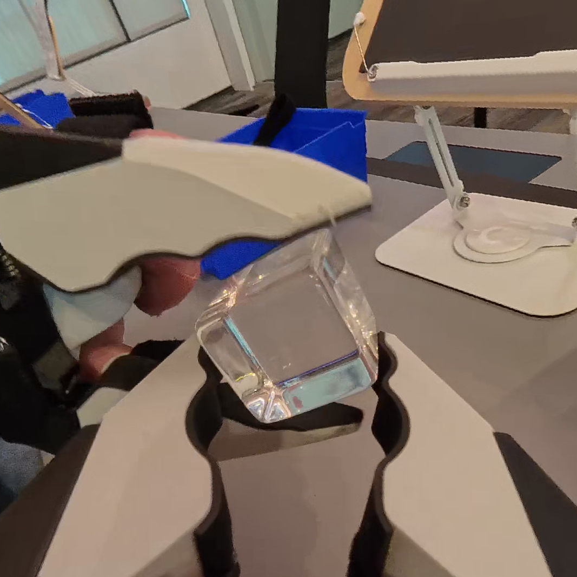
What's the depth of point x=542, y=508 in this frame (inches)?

~2.7 inches

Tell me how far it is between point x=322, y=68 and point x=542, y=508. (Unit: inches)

~54.2 inches

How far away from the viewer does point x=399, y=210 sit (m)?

~0.603 meters

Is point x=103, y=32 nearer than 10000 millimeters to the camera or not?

yes

